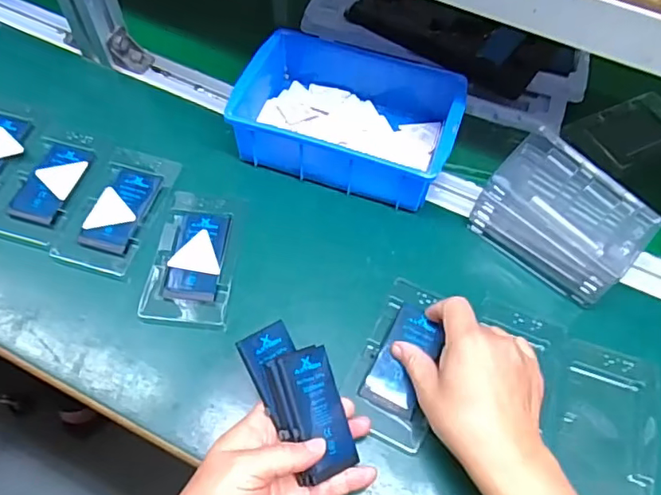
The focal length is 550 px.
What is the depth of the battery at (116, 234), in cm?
50.0
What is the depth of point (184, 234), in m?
0.474
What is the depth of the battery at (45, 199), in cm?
50.8
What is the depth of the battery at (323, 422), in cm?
38.0
